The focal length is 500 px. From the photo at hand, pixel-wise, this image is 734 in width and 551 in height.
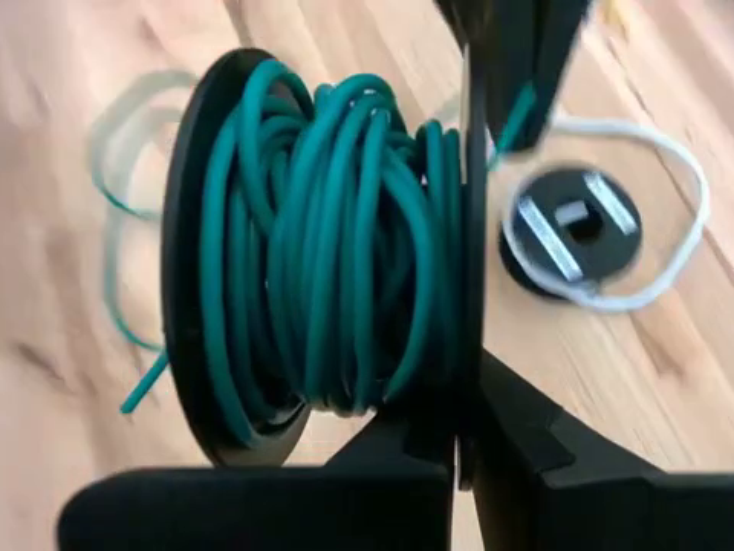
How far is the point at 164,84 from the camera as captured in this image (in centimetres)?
30.9

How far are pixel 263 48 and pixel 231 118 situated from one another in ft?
0.86

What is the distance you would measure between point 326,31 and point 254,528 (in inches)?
13.39

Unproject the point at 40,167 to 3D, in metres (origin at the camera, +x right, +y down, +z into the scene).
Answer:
(-0.179, -0.059, 0.289)

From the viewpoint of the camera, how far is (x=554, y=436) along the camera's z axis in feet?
0.21

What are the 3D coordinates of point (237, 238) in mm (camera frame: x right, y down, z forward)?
(-21, -6, 83)

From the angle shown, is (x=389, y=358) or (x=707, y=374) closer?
(x=389, y=358)

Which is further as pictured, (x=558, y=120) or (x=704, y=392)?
(x=558, y=120)

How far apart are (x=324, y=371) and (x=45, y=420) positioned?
8.64 inches

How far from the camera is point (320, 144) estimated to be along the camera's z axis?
84mm

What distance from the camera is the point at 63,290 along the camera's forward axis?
0.865ft

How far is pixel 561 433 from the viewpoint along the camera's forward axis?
6.4cm

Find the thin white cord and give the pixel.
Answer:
(704, 199)

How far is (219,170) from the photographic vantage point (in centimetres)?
8.2

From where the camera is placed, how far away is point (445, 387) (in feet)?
0.26

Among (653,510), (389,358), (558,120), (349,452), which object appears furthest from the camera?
(558,120)

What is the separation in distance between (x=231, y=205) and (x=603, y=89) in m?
0.32

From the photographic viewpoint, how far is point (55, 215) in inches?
11.00

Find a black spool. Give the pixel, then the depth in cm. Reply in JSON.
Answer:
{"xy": [184, 253], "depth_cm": 8.0}
